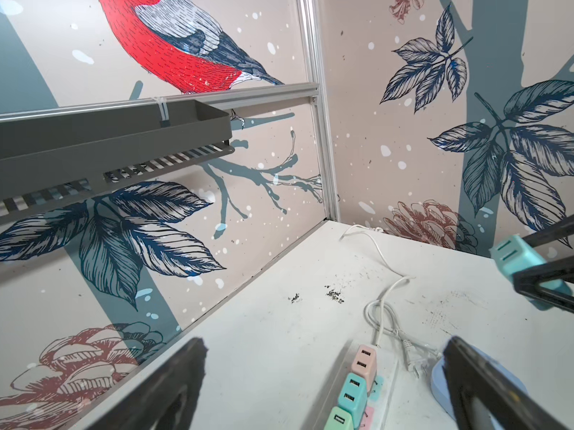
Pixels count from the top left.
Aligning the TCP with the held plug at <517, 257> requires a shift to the right.
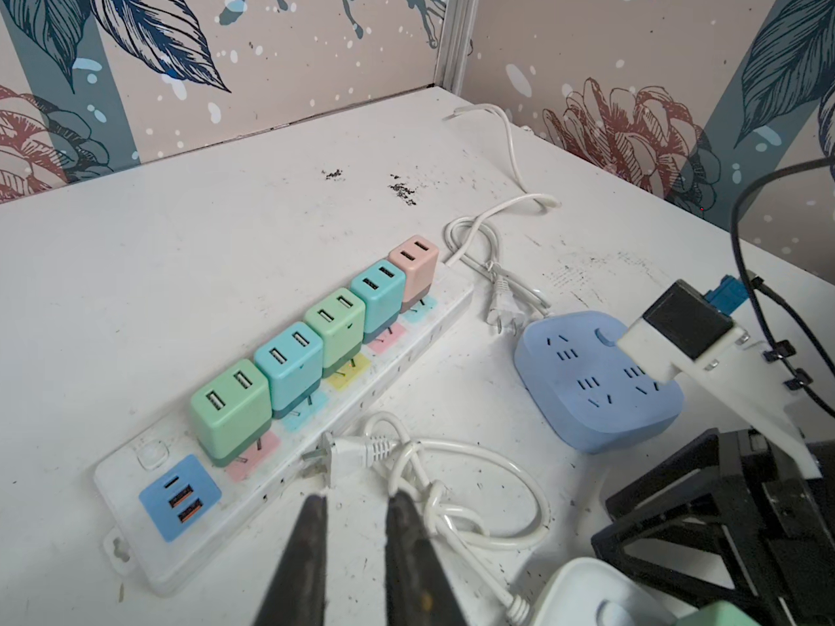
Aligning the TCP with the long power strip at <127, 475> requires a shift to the left.
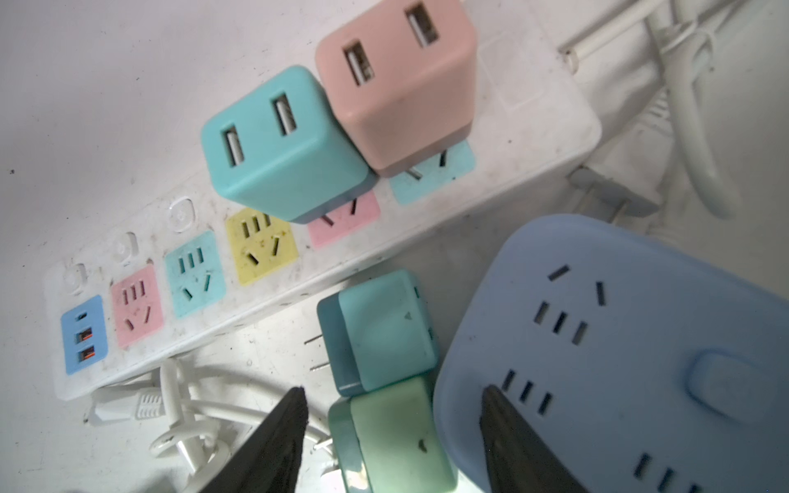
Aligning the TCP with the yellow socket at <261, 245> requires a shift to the left.
